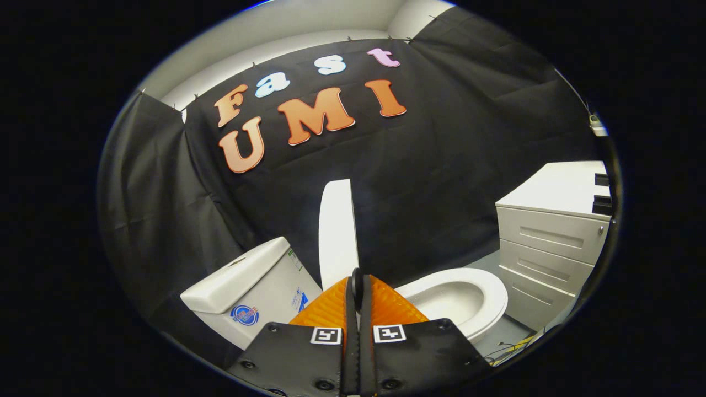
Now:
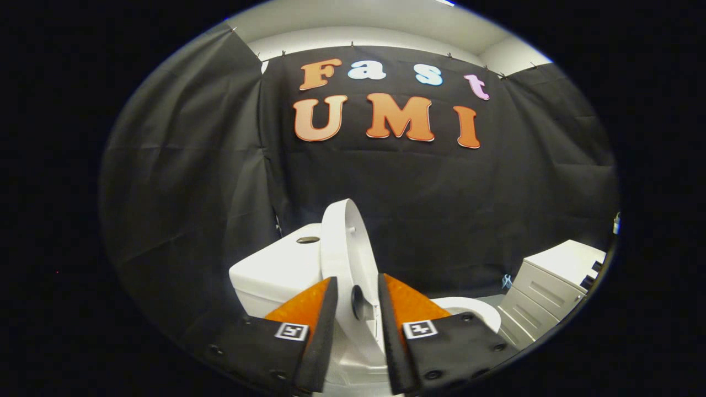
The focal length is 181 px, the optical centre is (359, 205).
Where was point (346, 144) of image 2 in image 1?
[275, 161]
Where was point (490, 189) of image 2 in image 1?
[436, 148]
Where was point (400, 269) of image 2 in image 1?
[383, 258]
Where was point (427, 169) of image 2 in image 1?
[359, 153]
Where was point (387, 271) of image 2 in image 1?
[370, 265]
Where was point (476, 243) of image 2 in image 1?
[450, 206]
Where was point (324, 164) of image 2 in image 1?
[266, 186]
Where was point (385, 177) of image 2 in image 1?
[324, 177]
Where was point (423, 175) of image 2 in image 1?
[358, 161]
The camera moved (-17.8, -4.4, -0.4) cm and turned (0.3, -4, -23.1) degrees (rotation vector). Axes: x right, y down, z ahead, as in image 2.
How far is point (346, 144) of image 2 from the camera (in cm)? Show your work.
In image 1: (275, 161)
Lens distortion: too large to triangulate
Estimated depth ≈ 91.8 cm
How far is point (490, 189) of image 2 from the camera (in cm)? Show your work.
In image 1: (436, 148)
Lens distortion: too large to triangulate
Estimated depth ≈ 89.0 cm
